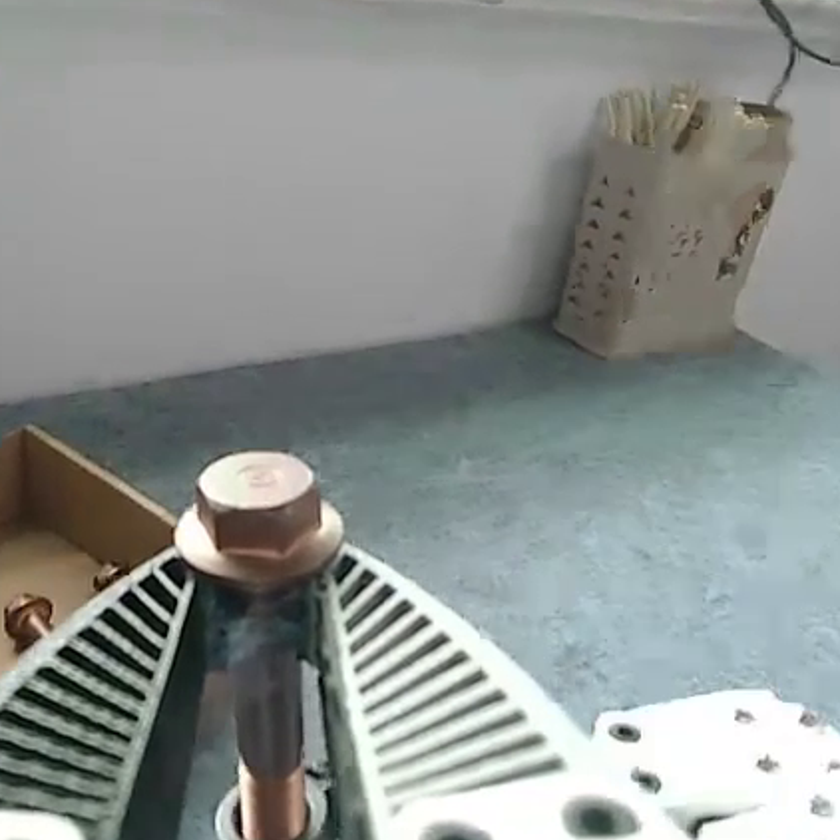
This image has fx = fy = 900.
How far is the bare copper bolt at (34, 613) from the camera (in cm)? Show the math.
True size ≈ 2.0 cm
Edges: (6, 633), (50, 603)
Apparent size = √((50 - 6)² + (633 - 603)²) = 53 px
Depth = focal length × true size / apparent size = 900 × 2.0 / 53 = 34.0 cm
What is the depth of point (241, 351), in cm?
60.0
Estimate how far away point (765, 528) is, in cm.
50.0
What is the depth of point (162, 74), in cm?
48.3
